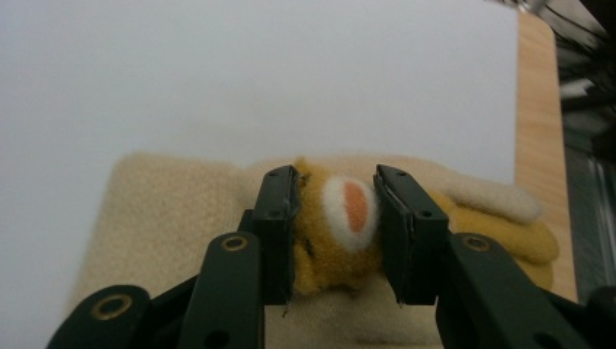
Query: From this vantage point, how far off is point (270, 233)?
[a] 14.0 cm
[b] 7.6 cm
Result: b
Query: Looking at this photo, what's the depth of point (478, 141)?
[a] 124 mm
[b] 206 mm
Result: b
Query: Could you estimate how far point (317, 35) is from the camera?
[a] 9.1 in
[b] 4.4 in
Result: a
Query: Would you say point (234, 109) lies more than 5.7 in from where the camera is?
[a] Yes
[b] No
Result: a
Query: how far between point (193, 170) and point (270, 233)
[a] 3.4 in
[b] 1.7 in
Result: a
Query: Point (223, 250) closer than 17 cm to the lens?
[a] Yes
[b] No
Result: a
